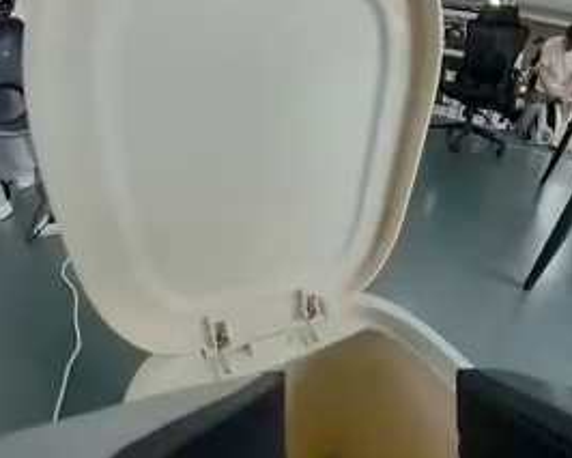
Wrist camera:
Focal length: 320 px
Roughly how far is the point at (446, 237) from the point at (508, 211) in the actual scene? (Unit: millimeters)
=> roughly 468 millimeters
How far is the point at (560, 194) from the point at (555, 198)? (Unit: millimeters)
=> Roughly 123 millimeters in a straight line.
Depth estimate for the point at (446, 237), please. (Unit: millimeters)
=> I'd say 1048 millimeters.
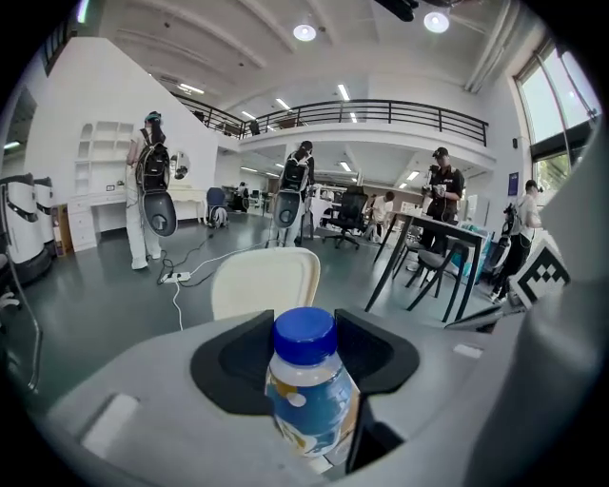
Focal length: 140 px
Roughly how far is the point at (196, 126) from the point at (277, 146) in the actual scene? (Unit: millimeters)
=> roughly 2492 millimeters
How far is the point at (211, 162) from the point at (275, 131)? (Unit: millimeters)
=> Roughly 2233 millimeters in a straight line.
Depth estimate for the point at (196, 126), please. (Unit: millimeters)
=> I'd say 2197 millimeters.
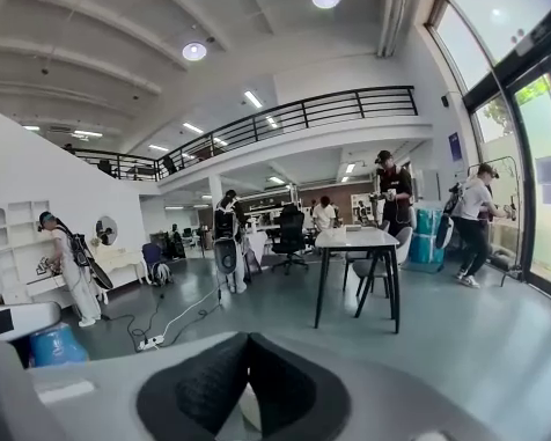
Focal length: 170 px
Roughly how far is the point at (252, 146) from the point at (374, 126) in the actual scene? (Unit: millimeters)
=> roughly 2726 millimeters
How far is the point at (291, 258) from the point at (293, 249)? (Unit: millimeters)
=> Roughly 213 millimeters in a straight line.
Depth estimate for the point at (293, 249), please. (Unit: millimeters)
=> I'd say 2985 millimeters.
